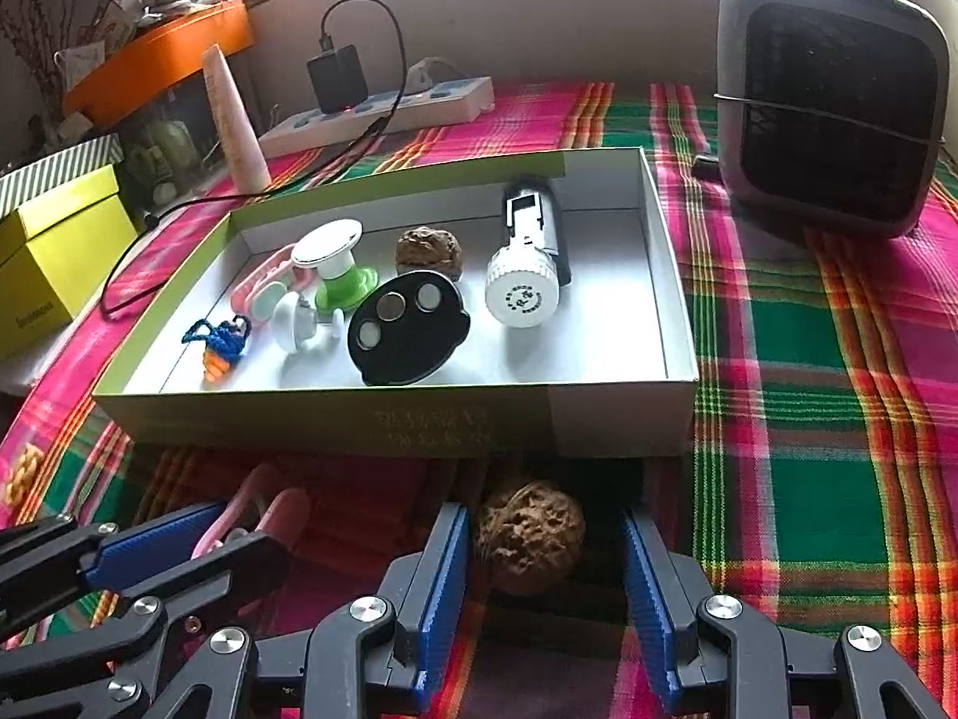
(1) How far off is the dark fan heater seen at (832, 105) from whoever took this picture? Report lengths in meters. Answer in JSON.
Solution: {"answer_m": 0.158}
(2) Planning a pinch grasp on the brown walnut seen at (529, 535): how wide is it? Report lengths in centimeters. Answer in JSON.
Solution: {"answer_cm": 2.5}
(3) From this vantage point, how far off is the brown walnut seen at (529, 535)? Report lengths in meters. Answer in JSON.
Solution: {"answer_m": 0.107}
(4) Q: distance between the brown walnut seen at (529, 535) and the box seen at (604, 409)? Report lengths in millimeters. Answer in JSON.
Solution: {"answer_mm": 38}
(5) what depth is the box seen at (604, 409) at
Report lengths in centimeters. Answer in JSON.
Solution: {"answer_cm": 12.4}
